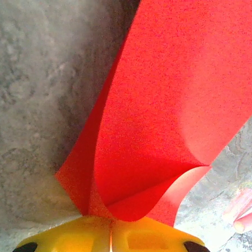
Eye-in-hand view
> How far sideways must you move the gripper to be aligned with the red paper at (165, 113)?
0.7in right.
